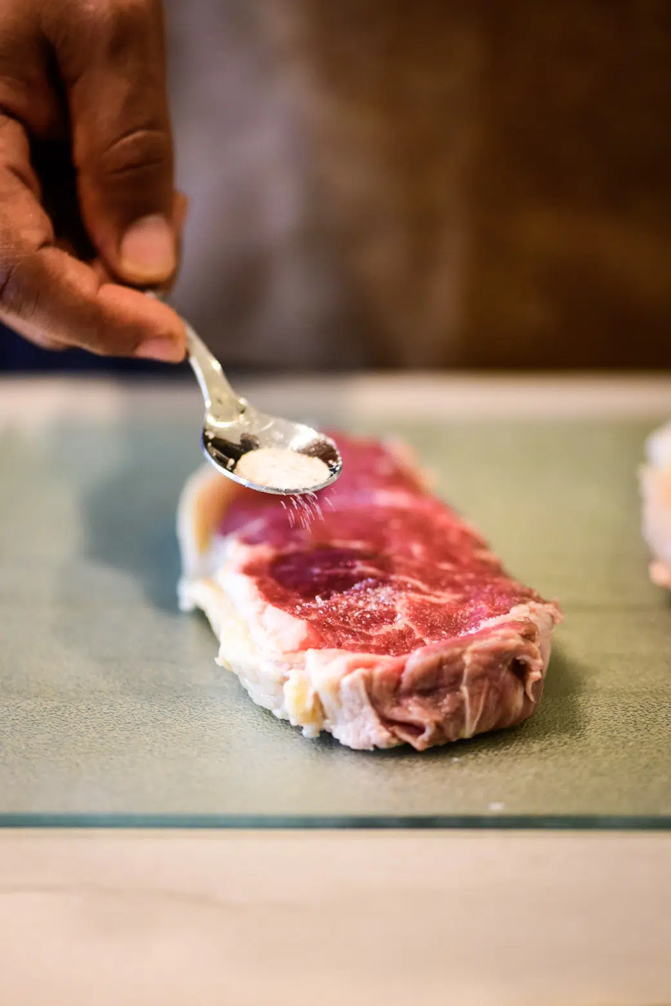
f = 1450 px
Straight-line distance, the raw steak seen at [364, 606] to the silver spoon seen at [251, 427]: 6.3 cm.
